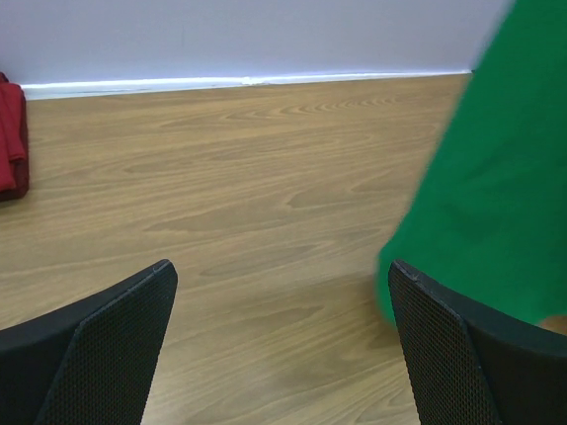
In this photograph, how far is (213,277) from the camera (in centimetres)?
46.1

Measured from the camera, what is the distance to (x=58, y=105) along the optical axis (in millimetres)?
542

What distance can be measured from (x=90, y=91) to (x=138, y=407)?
565 millimetres

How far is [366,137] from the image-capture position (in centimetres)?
65.3

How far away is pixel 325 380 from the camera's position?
1.396ft

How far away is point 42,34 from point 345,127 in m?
0.447

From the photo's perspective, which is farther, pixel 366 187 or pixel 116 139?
pixel 366 187

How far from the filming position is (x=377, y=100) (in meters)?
0.716

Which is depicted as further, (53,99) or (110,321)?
(53,99)

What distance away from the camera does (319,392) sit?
16.42 inches

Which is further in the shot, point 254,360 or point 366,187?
point 366,187

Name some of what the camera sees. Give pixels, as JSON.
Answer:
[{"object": "green shirt", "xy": [516, 196]}]

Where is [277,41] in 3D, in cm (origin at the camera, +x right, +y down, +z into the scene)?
(-1.0, -27.7, 62.9)

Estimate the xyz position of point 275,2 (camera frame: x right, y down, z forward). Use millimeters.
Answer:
(-12, -308, 572)

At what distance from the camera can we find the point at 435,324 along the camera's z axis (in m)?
0.099

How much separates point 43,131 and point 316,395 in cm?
47.4

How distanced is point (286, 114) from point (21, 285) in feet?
1.423

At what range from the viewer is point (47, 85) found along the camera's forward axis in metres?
0.560
